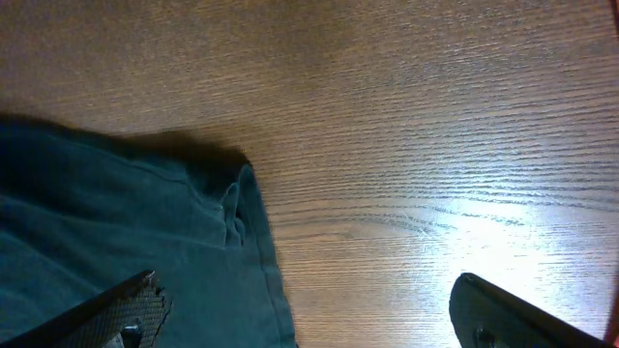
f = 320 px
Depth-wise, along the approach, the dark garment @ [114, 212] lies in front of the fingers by 0.107 m.
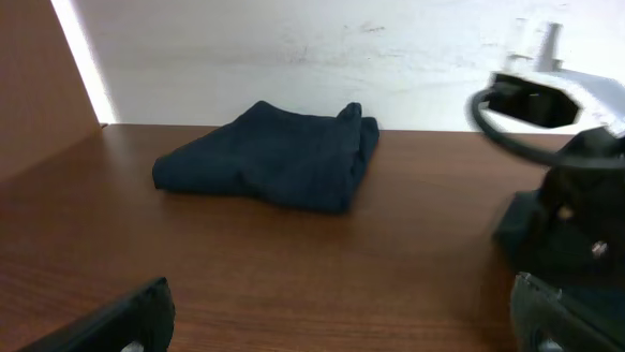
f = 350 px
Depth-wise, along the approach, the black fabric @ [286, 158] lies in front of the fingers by 0.362 m.
